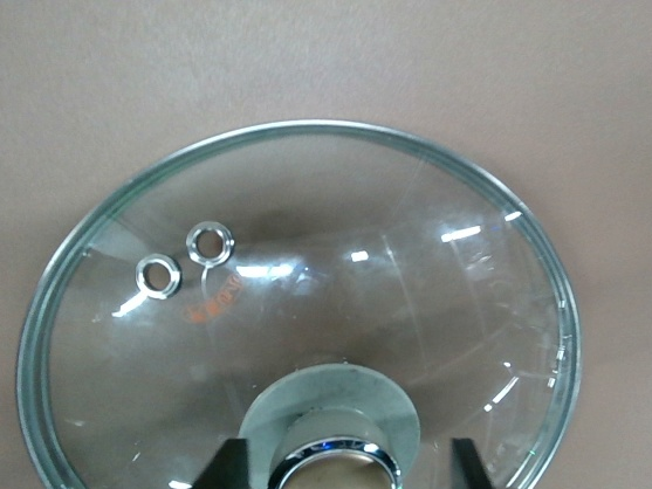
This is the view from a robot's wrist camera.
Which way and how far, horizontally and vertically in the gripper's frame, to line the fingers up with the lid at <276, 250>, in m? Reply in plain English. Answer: Aligning the claw with the lid at <276, 250> in the gripper frame takes 0.028 m to the left and 0.074 m up.
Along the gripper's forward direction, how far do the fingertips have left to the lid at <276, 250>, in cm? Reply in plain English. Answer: The axial distance from the jaws to the lid at <276, 250> is 1.5 cm.
